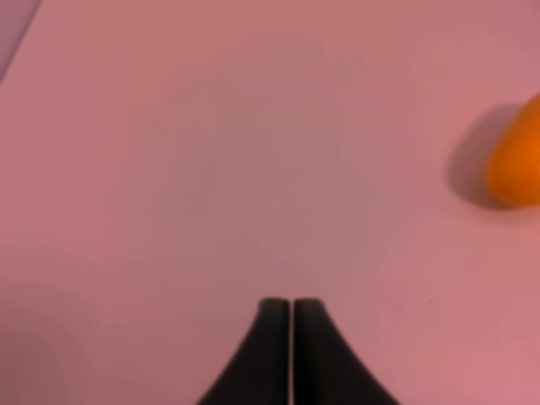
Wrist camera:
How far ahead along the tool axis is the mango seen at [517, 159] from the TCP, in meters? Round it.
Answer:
roughly 0.22 meters
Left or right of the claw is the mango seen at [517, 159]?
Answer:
right
